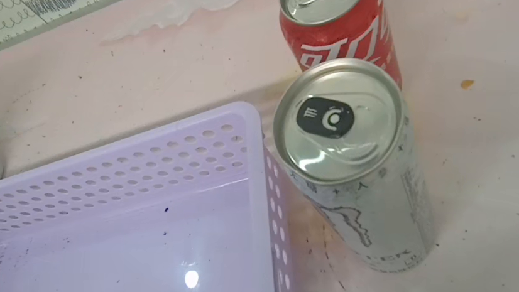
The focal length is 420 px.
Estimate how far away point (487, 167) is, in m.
0.278
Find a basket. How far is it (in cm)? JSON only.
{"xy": [124, 251], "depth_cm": 36.3}
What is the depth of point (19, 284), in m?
0.395
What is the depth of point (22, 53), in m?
0.599
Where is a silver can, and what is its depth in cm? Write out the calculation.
Location: (342, 120)
Endpoints: (295, 182), (416, 153)
Apparent size = sqrt((416 - 295)^2 + (182 - 153)^2) = 124 px
Actual size ≈ 4.9 cm
Depth = focal length * actual size / apparent size = 420 * 4.9 / 124 = 16.6 cm
